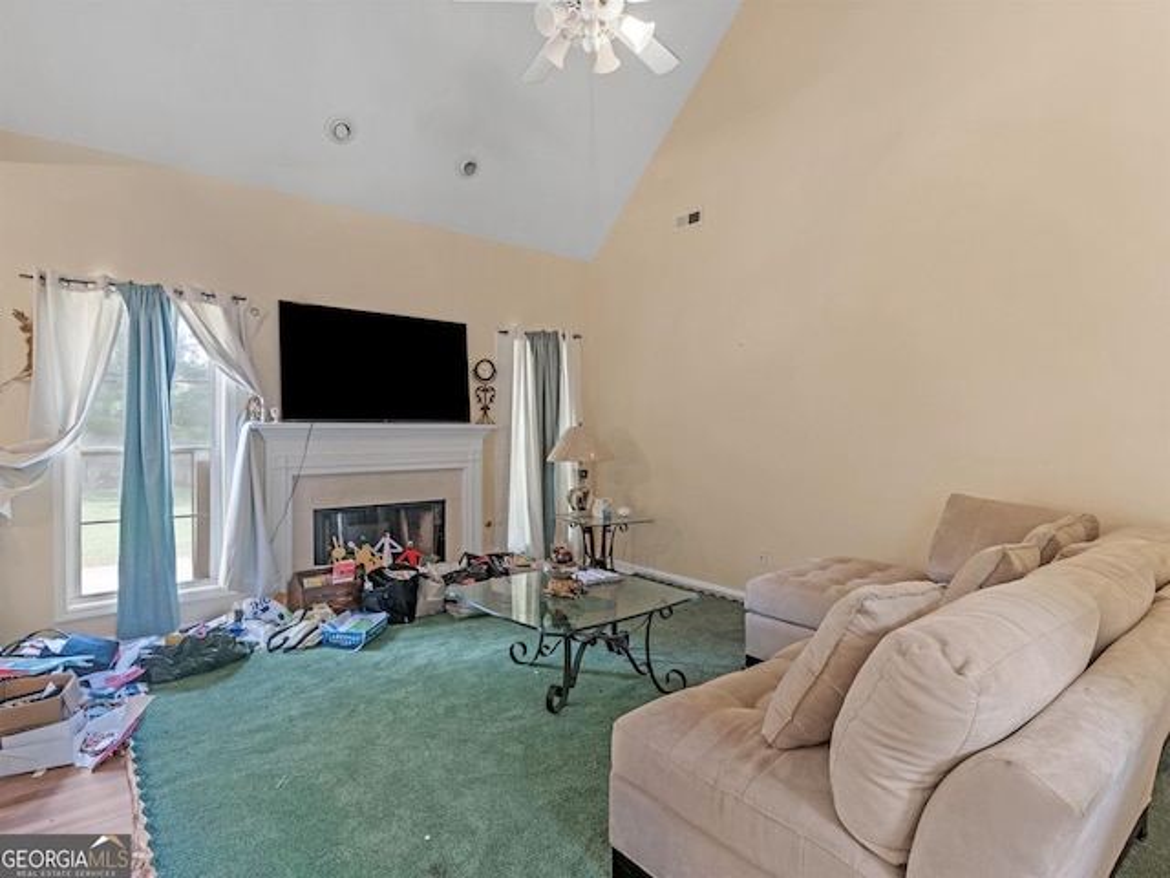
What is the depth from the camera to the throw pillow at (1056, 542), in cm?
245.3
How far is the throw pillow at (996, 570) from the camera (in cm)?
169.6
